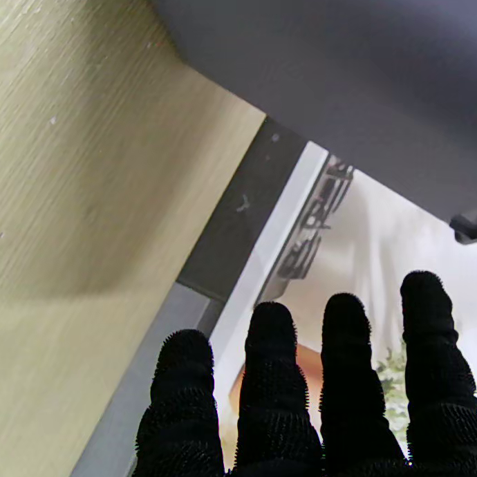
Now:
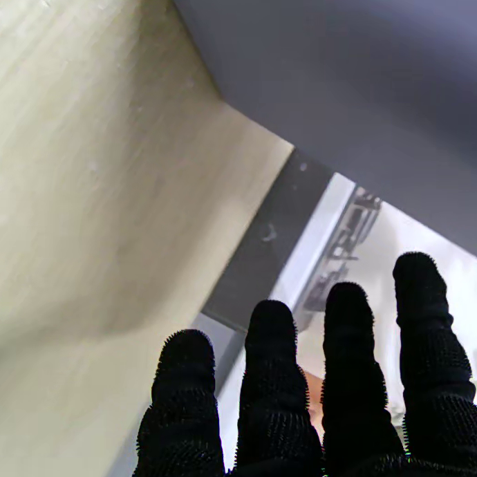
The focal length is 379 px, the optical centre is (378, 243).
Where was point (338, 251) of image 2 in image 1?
[311, 220]
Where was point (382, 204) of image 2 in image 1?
[354, 173]
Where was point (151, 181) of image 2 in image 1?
[115, 142]
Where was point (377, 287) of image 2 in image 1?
[350, 253]
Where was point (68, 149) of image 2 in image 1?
[26, 103]
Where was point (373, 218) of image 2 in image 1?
[345, 188]
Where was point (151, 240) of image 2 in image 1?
[118, 202]
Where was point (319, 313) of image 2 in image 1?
[293, 280]
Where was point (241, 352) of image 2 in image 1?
[218, 319]
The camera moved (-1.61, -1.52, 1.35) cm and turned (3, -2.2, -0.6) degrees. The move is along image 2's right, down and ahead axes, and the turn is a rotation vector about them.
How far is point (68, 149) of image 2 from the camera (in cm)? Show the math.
In image 1: (26, 103)
Lens distortion: too large to triangulate
Depth by eye ≈ 16.8 cm
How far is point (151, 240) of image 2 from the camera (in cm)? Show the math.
In image 1: (118, 202)
Lens distortion: small
Without the rotation = (118, 202) rotated by (-3, 2.2, 0.6) degrees = (140, 220)
Disparity in y = 220 − 240 = -20 px
Pixels from centre = 220 − 243 = -23 px
Depth = (focal length × move down − pixels from centre × move ahead) / disparity = (379 × (-1.52) − (-23) × 1.35) / (-20) = (-576.08 − (-31.05)) / (-20) = -545.03 / (-20) = 27.3 cm
